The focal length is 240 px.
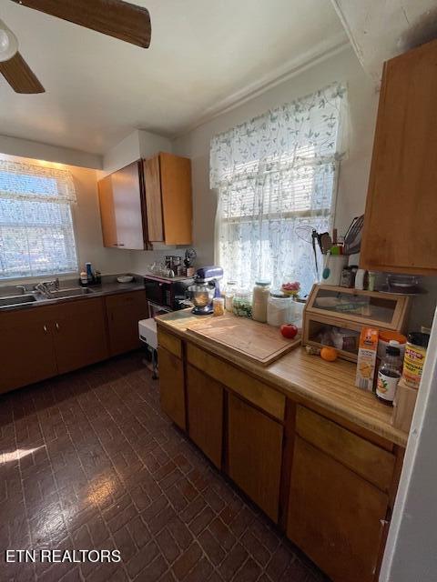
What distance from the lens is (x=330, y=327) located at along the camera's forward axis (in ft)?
3.98

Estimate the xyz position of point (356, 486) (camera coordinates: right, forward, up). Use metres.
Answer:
(0.47, 0.80, -0.66)

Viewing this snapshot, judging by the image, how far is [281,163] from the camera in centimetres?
151

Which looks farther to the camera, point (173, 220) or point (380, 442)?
point (173, 220)

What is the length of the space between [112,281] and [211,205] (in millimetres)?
1804

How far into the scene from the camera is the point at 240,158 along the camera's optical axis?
68.8 inches

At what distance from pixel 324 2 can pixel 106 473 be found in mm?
2652

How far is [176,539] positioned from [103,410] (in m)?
1.13

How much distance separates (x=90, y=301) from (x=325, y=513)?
2390mm

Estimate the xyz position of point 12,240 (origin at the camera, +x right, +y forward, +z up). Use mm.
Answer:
(-2169, 2486, 532)

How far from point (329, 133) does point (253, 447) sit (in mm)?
1693

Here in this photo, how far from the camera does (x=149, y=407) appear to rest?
197cm

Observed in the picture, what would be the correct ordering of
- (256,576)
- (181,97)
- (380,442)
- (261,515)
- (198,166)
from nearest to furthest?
(380,442), (256,576), (261,515), (181,97), (198,166)

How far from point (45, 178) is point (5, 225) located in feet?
2.13

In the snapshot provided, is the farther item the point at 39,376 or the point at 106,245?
the point at 106,245

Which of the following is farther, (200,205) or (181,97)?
(200,205)

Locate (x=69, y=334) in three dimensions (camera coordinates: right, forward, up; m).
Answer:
(-1.46, 2.32, -0.42)

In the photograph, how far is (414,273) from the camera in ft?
2.53

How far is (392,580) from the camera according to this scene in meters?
0.51

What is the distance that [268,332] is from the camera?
4.53 ft

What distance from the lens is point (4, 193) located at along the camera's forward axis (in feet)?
7.78

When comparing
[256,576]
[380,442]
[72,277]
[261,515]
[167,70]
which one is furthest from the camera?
[72,277]

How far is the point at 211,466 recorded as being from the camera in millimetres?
1483
